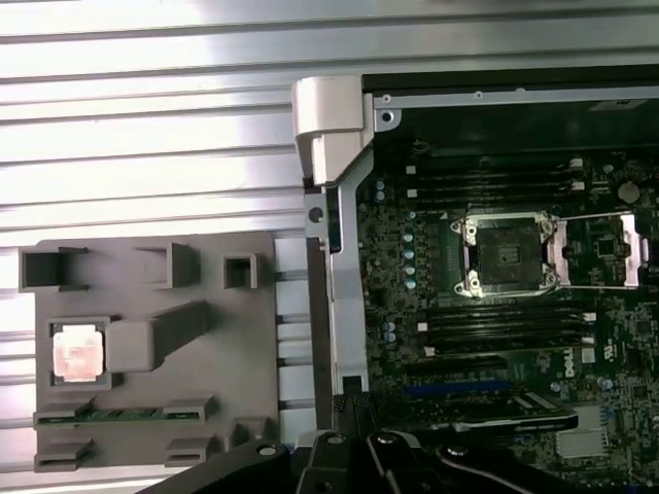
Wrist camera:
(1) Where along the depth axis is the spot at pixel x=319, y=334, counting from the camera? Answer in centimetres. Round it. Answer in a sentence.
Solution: From where the picture was taken, the spot at pixel x=319, y=334 is about 37 centimetres away.
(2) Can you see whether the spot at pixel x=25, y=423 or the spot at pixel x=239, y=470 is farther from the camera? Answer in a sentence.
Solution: Ranking the spot at pixel x=25, y=423 and the spot at pixel x=239, y=470 by depth, the farther comes out as the spot at pixel x=25, y=423.
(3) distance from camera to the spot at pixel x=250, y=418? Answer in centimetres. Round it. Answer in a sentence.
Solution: Seen from the camera, the spot at pixel x=250, y=418 lies at a depth of 37 centimetres.
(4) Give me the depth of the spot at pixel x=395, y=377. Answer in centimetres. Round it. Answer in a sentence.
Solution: The photo places the spot at pixel x=395, y=377 at a depth of 36 centimetres.
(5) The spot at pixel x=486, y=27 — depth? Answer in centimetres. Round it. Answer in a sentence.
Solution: The z-distance from the camera to the spot at pixel x=486, y=27 is 39 centimetres.
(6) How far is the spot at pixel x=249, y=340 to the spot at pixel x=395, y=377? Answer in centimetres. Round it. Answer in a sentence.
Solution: The estimated distance from the spot at pixel x=395, y=377 to the spot at pixel x=249, y=340 is 14 centimetres.
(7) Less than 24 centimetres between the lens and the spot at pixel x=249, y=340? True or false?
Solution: False
